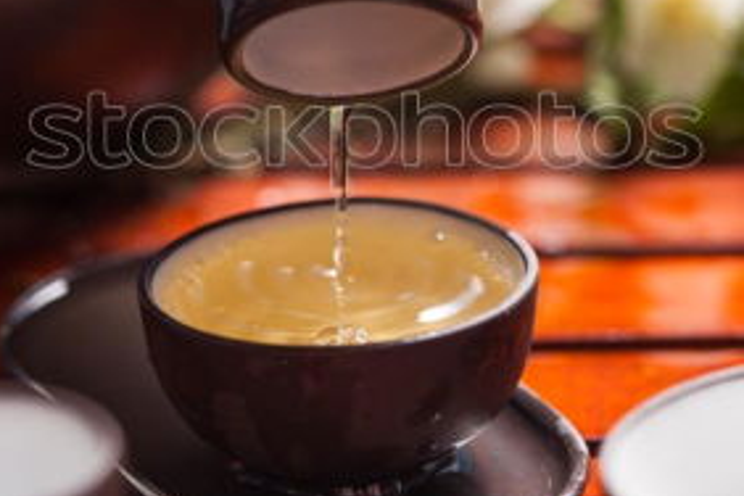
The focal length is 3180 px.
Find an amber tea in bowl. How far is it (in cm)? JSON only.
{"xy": [341, 336], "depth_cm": 46.3}
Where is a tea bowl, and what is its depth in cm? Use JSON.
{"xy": [346, 383], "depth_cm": 43.8}
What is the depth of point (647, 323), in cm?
55.2
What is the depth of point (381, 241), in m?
0.49
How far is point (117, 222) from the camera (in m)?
0.62
